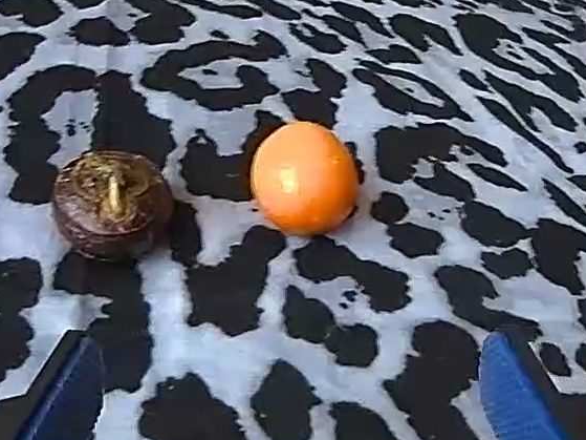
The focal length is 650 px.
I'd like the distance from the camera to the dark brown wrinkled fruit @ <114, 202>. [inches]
7.7
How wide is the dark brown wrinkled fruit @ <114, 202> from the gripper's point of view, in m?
0.040
